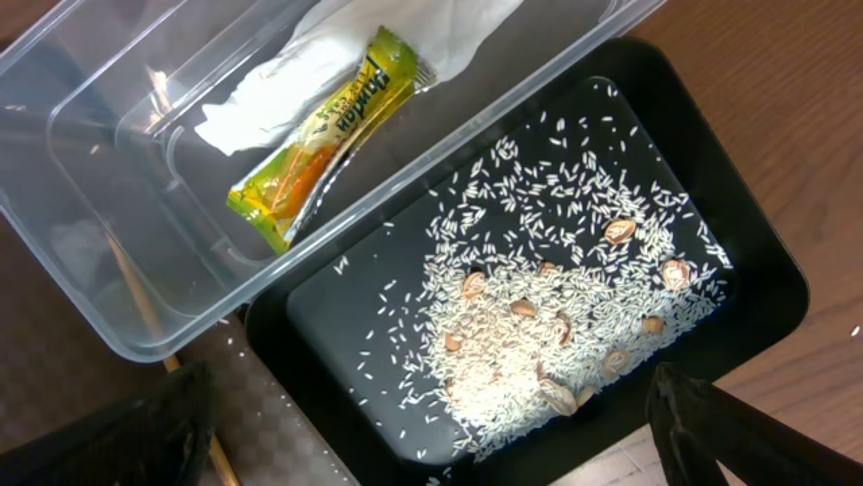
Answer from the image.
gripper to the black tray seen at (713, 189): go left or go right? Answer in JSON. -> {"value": "right"}
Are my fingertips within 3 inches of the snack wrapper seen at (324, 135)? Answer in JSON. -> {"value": false}
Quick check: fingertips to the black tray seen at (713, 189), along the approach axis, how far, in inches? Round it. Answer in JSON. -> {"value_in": 7}
